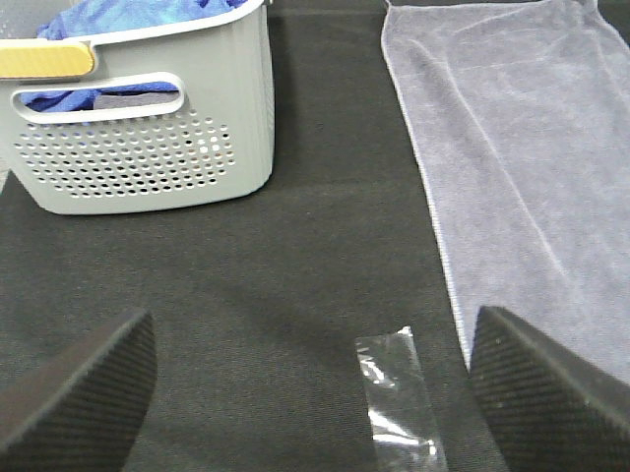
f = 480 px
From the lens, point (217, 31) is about 328 millimetres away.
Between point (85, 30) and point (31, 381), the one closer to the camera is point (31, 381).
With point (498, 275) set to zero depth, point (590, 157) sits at 84 millimetres.
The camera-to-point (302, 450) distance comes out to 330 millimetres.
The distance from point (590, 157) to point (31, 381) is 532 millimetres.
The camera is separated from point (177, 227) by 456 millimetres.
